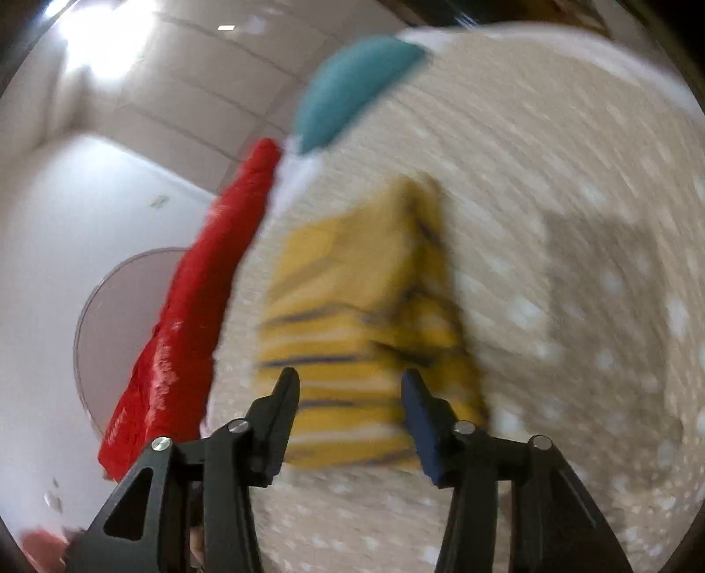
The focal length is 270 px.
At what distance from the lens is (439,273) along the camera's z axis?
196mm

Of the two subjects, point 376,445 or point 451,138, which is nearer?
point 376,445

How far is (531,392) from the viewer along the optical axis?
12.1 centimetres

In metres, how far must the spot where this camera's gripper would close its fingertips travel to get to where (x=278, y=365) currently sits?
0.123

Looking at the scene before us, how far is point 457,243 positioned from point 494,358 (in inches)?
3.89

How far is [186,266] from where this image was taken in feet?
2.427

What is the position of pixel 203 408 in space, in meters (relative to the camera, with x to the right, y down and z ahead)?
(-0.359, 0.263, 0.565)

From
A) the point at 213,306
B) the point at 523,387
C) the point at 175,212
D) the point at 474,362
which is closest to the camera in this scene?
the point at 523,387

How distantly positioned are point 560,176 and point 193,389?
0.744 meters

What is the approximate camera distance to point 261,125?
1.699 metres

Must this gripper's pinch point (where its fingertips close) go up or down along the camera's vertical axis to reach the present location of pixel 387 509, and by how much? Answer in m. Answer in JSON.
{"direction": "down", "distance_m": 0.114}

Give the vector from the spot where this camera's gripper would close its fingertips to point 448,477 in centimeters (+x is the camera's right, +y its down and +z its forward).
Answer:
(2.7, 1.3, -6.8)

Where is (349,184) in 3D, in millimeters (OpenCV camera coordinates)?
(1, -184, 403)

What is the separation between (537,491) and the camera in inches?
1.74

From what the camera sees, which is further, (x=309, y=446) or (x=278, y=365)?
(x=278, y=365)

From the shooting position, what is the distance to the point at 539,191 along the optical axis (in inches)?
6.10

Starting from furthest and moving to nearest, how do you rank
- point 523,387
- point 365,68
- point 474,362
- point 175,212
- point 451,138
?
point 175,212 → point 365,68 → point 451,138 → point 474,362 → point 523,387

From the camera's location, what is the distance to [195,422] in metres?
0.537

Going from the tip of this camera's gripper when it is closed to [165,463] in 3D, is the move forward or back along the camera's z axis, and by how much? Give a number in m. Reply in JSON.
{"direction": "back", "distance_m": 0.076}

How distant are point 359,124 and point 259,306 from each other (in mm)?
448

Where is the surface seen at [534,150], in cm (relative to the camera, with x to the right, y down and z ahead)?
(15.7, -12.8, 16.4)

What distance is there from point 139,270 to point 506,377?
6.214 feet

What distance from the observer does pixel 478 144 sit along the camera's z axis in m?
0.221

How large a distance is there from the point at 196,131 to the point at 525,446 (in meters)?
2.458

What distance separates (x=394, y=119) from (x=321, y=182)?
0.628ft

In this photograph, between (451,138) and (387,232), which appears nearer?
(387,232)

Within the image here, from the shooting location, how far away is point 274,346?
0.821ft
